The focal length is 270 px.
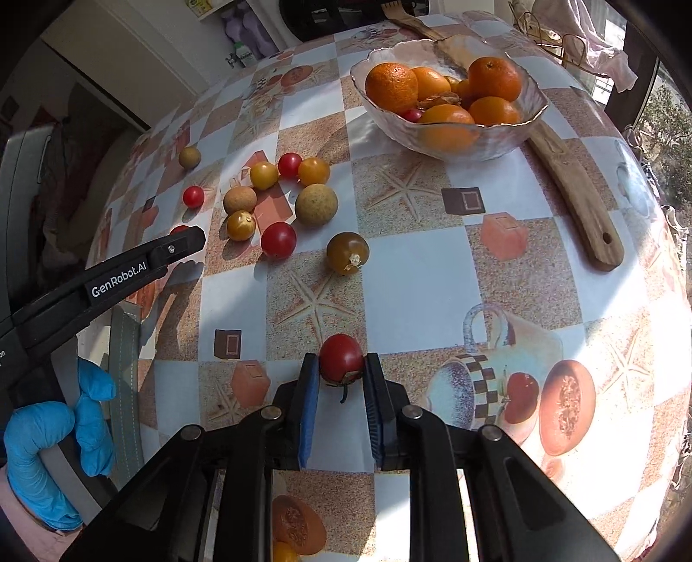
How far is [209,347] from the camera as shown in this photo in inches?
6.77

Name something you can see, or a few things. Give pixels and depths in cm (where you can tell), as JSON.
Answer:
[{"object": "wooden back-scratcher", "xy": [571, 190]}, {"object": "glass bowl", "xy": [502, 138]}, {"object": "dark tomato", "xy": [347, 253], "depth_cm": 13.3}]

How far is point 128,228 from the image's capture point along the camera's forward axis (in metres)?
0.27

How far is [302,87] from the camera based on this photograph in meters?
0.22

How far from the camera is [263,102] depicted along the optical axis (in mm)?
234

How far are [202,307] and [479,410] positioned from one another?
0.637 feet

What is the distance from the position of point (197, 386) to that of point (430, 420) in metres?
0.17

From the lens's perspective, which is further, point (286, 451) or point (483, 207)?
point (483, 207)

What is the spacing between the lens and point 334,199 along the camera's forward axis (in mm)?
150

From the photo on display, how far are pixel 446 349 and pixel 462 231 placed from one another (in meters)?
0.07

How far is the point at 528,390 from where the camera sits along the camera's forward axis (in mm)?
104

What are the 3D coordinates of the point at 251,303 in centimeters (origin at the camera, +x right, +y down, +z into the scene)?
(-5.8, 0.5, 16.8)

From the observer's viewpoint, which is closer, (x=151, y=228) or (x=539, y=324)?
(x=539, y=324)

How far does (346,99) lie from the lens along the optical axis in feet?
0.64

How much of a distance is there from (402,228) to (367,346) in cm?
7.0

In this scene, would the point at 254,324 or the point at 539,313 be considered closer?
the point at 539,313

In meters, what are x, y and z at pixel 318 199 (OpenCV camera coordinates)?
(-0.012, -0.054, 0.145)

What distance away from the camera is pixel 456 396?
0.382 feet
